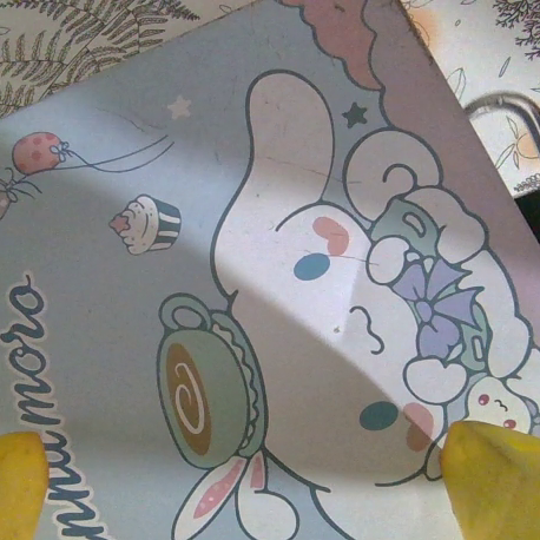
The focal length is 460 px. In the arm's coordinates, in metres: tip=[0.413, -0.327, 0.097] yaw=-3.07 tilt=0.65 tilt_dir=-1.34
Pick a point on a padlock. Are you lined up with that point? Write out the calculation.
Padlock: at (539, 203)
Spot straight below the gripper: (245, 449)
Gap right in the image ≈ 0.078 m
Gap up in the image ≈ 0.060 m
Image right, in the arm's axes = (cos(yaw), sin(yaw)) = (cos(-3.07), sin(-3.07)) = (-0.997, -0.072)
Image up, in the arm's axes = (-sin(yaw), cos(yaw)) = (0.072, -0.997)
Move = gap right × image right + gap up × image up = 0.078 × (-0.997, -0.072) + 0.060 × (0.072, -0.997) = (-0.073, -0.065) m
Target = tip + move = (0.413, -0.327) + (-0.073, -0.065) = (0.340, -0.392) m
Length of the move = √((-0.073)² + (-0.065)²) = 0.098 m
Lined up (within 0.02 m)? 0.098 ≥ 0.02, so no
